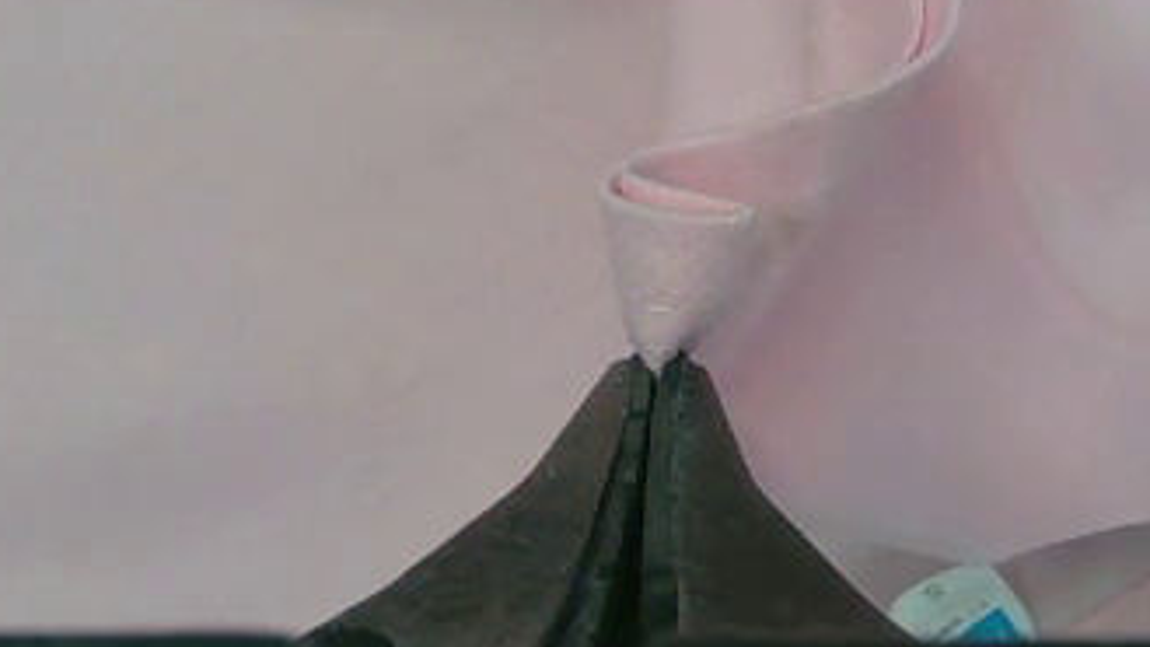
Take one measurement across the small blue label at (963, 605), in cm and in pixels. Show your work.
True size: about 2.3 cm
Opposite edges: (896, 605), (1018, 605)
Size in pixels = 1018 - 896 = 122 px
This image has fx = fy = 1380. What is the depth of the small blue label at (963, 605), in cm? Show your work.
Distance = focal length * true size / size in pixels = 1380 * 2.3 / 122 = 26.0 cm
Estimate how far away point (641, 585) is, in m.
0.09
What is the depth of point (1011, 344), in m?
0.26
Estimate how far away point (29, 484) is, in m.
0.25
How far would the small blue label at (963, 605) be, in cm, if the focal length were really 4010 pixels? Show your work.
Distance = focal length * true size / size in pixels = 4010 * 2.3 / 122 = 75.6 cm
